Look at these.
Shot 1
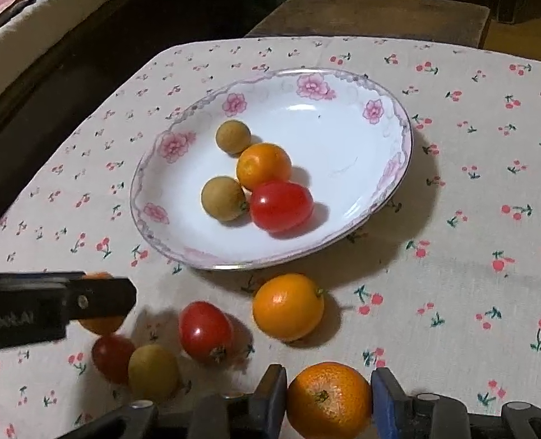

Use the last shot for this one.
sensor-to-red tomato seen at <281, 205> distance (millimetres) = 231
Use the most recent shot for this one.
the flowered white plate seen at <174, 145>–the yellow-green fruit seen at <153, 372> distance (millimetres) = 173
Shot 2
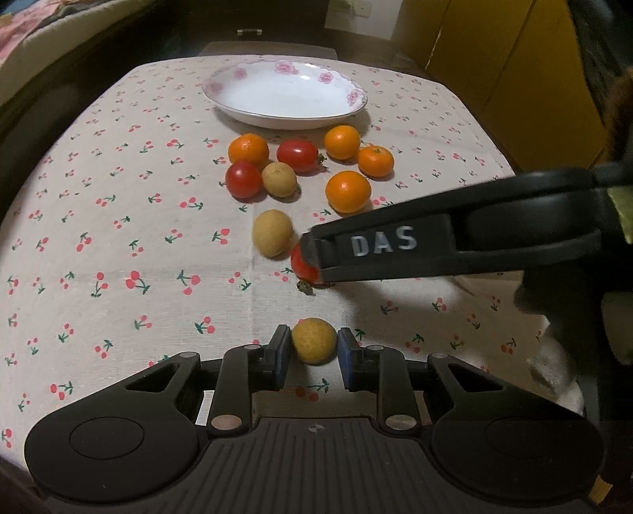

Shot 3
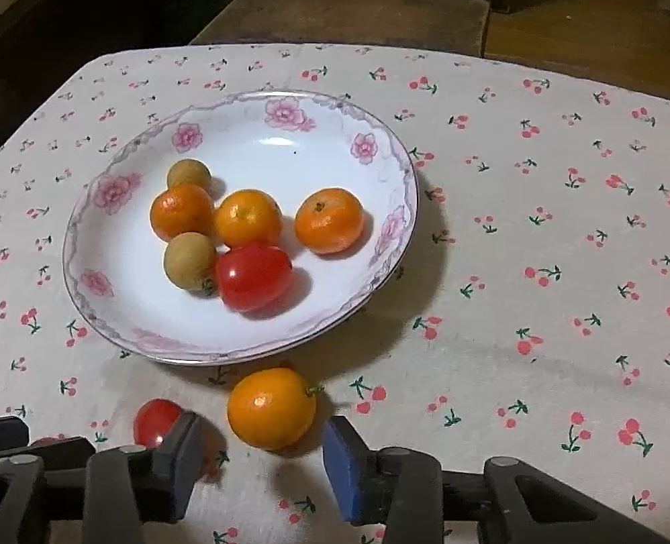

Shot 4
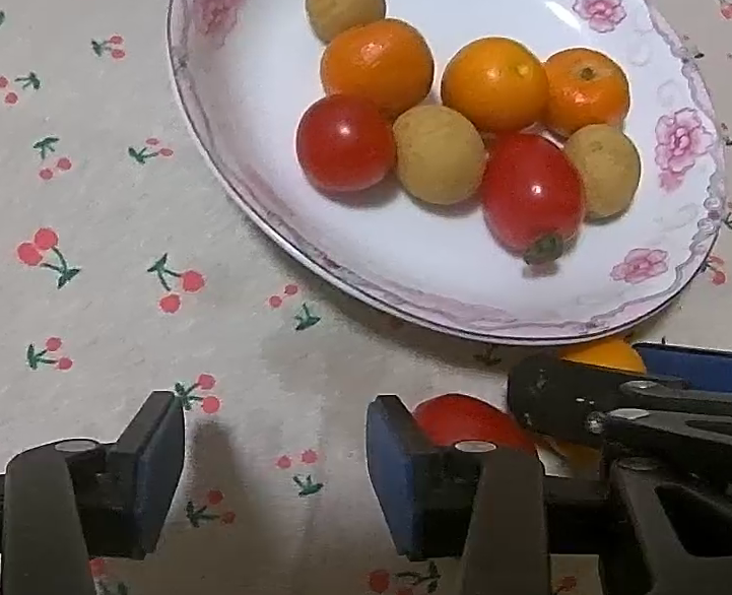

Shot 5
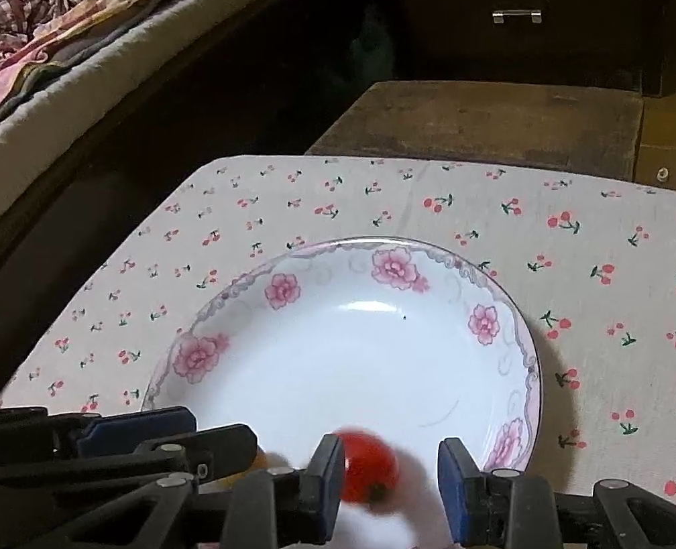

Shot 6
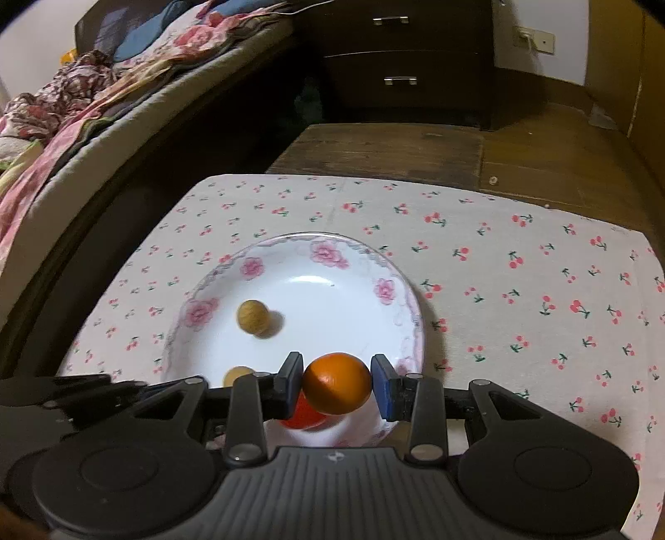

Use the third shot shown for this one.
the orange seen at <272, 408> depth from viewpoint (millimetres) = 185
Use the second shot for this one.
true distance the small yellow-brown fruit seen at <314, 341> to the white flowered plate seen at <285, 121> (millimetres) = 194
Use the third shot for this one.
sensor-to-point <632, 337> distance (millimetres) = 210
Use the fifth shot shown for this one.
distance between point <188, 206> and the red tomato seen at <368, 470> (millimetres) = 307
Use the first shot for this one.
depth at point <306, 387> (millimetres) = 125
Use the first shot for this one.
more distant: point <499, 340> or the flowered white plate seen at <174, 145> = flowered white plate seen at <174, 145>
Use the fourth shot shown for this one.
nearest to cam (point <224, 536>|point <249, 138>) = point <224, 536>
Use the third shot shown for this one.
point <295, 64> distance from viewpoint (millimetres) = 363
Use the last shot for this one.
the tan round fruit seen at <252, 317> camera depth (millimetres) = 217
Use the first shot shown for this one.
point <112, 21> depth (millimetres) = 519
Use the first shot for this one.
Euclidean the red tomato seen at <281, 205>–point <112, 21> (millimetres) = 466
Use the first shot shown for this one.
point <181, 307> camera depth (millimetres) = 244
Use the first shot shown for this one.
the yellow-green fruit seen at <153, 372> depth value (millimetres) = 200
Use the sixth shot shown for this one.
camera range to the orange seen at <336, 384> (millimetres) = 126
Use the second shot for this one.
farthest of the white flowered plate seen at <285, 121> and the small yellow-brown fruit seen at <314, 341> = white flowered plate
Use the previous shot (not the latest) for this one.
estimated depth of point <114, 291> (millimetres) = 369
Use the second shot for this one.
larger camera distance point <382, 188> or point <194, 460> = point <382, 188>
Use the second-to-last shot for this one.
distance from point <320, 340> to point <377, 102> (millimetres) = 304
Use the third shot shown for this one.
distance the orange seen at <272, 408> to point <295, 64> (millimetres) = 278
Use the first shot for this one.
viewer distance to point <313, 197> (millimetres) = 261
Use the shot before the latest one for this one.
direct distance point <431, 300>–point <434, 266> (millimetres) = 17
